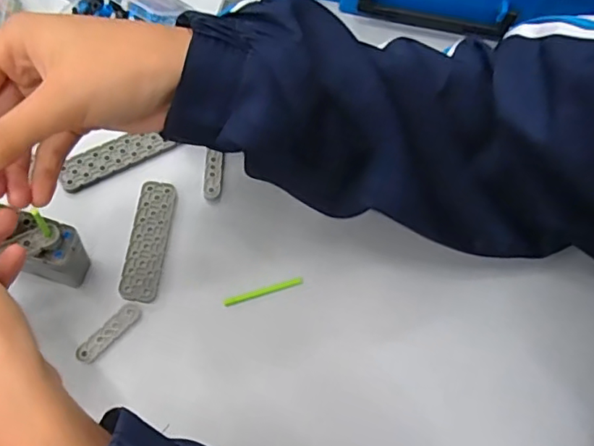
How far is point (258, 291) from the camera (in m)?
0.365
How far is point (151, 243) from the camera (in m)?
0.373
